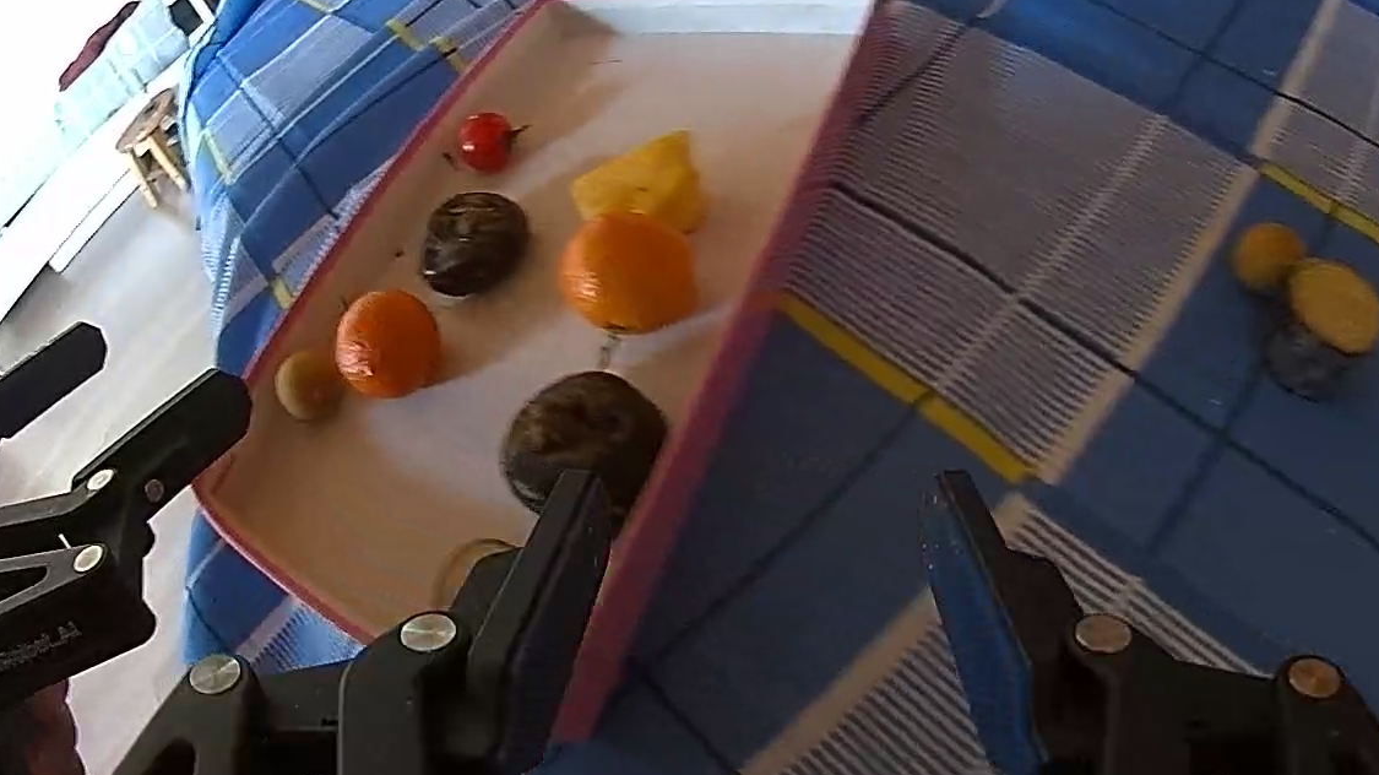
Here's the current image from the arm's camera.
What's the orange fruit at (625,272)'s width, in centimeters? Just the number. 4
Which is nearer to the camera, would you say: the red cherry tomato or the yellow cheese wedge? yellow cheese wedge
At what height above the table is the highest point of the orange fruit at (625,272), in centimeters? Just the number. 4
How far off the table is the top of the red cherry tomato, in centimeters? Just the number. 2
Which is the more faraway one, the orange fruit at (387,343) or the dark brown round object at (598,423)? orange fruit
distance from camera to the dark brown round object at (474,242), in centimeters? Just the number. 26
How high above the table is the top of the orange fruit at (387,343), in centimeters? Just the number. 3
